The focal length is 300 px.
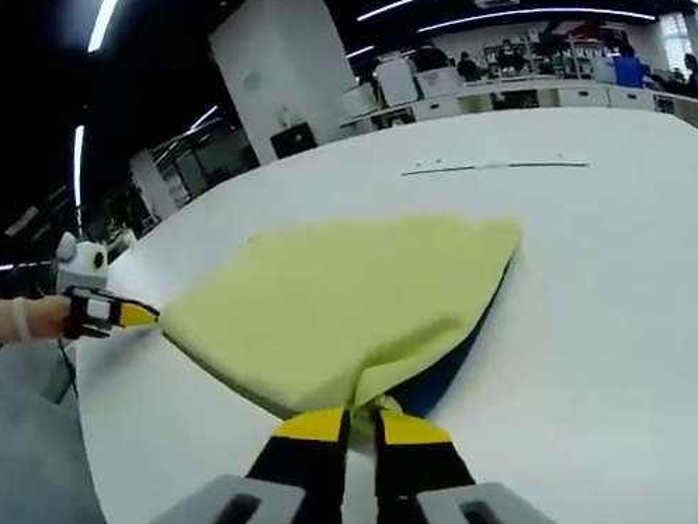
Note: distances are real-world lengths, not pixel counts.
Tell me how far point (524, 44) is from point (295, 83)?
4417 millimetres

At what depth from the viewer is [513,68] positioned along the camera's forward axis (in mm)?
3732

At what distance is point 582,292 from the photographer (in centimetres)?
14.3

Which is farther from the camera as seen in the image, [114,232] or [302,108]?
[114,232]

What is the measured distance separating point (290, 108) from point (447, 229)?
108.56 inches

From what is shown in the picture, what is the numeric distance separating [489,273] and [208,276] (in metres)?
0.345

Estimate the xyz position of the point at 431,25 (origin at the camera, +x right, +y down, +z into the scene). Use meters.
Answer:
(1.590, -4.689, 4.307)

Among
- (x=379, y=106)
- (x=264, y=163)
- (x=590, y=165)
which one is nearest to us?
(x=590, y=165)

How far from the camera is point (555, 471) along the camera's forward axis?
0.245ft

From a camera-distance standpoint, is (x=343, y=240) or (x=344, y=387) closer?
(x=344, y=387)

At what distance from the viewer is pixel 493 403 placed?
116mm

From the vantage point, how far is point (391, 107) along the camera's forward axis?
85.31 inches

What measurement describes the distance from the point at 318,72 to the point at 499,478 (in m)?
3.138

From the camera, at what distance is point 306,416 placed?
0.097 m

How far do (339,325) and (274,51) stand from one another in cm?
297.6

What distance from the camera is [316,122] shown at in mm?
2533

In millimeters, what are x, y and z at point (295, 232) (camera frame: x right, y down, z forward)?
(-69, -38, 377)

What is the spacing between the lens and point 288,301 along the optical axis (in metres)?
0.237

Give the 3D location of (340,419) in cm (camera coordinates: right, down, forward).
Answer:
(-0.3, 5.6, 9.6)

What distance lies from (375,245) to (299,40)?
3.014m

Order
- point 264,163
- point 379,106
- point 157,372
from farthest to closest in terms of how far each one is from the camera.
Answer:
point 264,163 → point 379,106 → point 157,372

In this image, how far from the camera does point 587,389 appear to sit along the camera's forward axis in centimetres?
9.6
